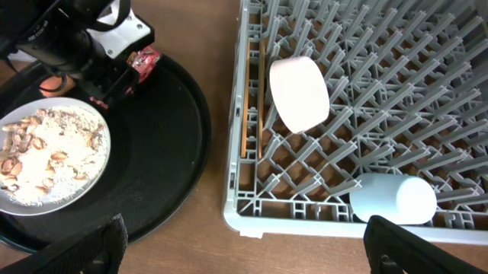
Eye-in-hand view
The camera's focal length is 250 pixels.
Measured sideways from the fingers, the position of the light-blue cup is 7.3 inches to the right.
Measured sideways from the fingers, the position of the white bowl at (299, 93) is 3.0 inches to the right.
Measured sideways from the fingers, the position of the grey pegged plastic rack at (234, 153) is 0.4 inches to the left.
